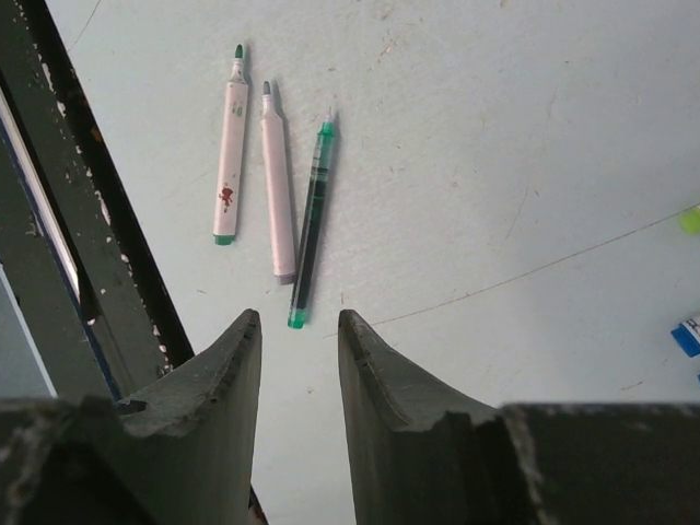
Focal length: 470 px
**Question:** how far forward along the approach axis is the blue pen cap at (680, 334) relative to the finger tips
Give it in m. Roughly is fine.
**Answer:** 0.02 meters.

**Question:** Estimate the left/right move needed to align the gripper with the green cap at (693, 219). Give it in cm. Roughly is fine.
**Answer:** Roughly 16 centimeters right.

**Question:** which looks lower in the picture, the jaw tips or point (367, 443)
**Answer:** In the picture, point (367, 443) appears lower than the jaw tips.

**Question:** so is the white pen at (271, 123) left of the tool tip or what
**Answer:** yes

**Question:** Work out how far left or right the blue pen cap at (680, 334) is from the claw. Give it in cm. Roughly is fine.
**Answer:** My estimate is 16 centimeters right.

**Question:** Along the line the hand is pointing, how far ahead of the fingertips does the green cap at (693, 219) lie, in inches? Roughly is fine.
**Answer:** Still 2 inches.

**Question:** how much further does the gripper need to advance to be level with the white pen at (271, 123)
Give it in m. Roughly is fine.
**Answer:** Close to 0.14 meters.

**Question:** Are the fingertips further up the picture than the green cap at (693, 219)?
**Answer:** No.

